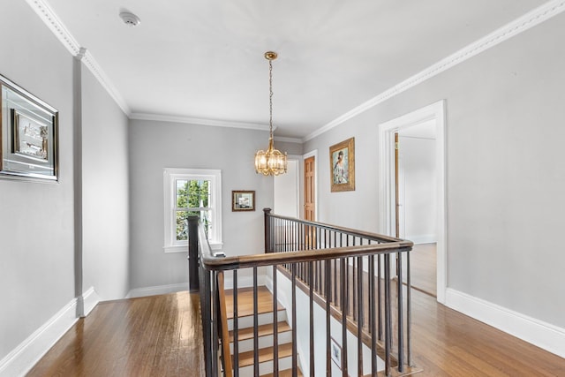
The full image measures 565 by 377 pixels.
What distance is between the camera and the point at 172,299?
2777 mm

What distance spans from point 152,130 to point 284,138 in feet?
9.13

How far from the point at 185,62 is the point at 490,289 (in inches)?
144

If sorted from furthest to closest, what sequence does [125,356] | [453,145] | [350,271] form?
[350,271]
[453,145]
[125,356]

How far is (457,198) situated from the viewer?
8.71ft

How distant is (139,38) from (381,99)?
298cm

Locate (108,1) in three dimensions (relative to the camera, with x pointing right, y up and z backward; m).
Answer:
(-1.25, 1.34, -1.85)

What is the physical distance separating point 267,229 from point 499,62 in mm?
3858

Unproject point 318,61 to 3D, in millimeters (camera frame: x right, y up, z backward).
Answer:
(373, 1326, -2695)

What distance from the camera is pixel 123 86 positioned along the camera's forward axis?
130 inches

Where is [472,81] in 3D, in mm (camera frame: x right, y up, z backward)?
(1839, 1032, -2498)

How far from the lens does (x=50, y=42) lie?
200 cm

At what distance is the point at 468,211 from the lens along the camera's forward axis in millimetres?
2549

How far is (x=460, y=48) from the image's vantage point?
2494 mm

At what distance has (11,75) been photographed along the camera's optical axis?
154 cm

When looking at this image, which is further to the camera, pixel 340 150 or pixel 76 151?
pixel 340 150

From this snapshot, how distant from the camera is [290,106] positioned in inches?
159

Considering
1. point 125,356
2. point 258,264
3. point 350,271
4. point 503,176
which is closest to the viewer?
point 258,264

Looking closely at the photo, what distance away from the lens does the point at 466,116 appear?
2.56 meters

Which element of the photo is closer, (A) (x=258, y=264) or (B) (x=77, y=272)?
(A) (x=258, y=264)

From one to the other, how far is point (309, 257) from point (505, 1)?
2.33 m

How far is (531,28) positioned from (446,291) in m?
2.47

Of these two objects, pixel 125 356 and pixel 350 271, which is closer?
pixel 125 356
